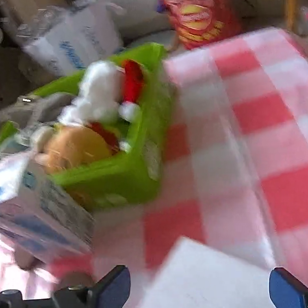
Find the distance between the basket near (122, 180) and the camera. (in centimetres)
26.1cm.
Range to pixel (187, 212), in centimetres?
25.8cm.
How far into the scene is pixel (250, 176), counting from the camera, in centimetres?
25.4cm.
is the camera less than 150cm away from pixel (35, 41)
Yep.
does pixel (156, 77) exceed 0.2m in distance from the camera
Yep.
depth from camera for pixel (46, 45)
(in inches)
42.7in.
